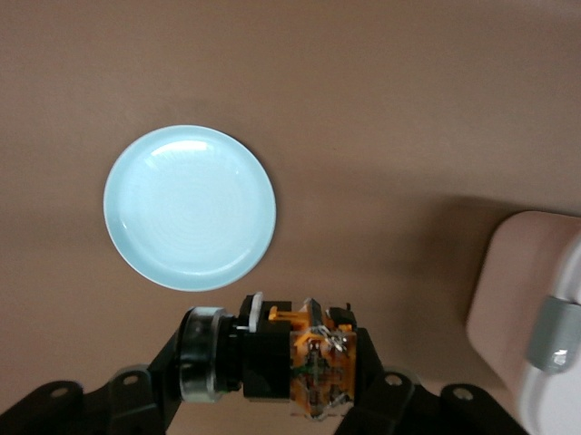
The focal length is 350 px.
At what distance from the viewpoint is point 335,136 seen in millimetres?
401

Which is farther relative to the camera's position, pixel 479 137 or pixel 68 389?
pixel 479 137

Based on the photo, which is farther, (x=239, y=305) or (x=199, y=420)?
(x=199, y=420)

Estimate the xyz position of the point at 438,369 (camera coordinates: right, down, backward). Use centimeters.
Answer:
(19.7, 20.2, -47.7)

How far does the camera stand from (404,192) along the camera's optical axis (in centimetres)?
42.2

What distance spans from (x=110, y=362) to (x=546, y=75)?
0.628m

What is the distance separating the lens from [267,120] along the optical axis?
391 mm

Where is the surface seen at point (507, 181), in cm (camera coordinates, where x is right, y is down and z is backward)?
(26.4, -4.9, -43.0)

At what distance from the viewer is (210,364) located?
0.415 ft

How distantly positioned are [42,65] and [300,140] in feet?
0.916

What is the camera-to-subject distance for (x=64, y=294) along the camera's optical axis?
411 millimetres

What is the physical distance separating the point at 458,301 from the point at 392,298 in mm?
90

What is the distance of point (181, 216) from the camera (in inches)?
15.65

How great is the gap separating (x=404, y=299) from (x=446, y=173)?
0.166m

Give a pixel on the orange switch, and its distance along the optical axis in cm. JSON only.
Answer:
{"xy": [295, 358], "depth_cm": 12.8}

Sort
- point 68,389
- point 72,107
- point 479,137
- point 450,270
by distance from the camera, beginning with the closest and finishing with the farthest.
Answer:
point 68,389, point 72,107, point 479,137, point 450,270

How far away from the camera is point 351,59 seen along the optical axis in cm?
38.6

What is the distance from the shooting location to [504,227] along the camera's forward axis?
415 mm
